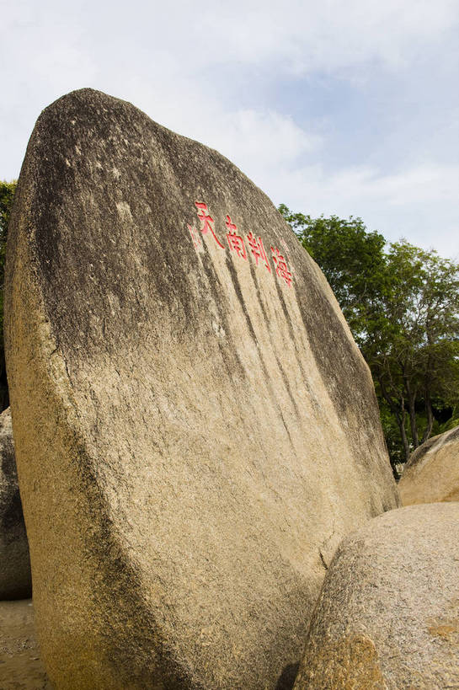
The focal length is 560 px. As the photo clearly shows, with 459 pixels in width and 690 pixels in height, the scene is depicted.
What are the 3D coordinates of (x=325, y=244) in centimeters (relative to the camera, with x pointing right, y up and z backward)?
(294, 307, -1717)

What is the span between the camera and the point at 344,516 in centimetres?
406

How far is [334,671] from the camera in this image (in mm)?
1831

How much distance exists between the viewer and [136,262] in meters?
3.02

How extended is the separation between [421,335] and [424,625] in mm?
16774

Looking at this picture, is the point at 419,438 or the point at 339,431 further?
the point at 419,438

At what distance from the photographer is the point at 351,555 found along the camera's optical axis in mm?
2369

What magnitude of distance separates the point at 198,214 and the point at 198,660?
2691 millimetres

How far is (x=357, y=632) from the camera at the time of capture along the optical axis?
190cm

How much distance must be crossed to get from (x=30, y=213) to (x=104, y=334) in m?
0.65

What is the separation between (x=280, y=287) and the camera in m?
4.82

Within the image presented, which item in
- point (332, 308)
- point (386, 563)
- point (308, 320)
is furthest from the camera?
point (332, 308)

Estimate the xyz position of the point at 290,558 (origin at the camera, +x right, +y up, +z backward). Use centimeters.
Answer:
(34, -119, -311)

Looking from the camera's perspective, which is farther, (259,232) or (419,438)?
(419,438)

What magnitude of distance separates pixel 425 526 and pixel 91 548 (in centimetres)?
143

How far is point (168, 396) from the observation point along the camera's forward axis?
2.82 m

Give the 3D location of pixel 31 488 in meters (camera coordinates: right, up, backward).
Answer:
(-0.88, -0.64, -2.49)

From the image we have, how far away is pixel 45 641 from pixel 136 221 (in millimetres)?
2134

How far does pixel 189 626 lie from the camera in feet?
7.56

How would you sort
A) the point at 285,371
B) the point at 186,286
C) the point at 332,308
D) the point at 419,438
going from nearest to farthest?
the point at 186,286 < the point at 285,371 < the point at 332,308 < the point at 419,438

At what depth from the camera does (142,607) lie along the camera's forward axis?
2.19 m

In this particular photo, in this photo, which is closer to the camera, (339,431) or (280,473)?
(280,473)

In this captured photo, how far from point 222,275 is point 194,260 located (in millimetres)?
335
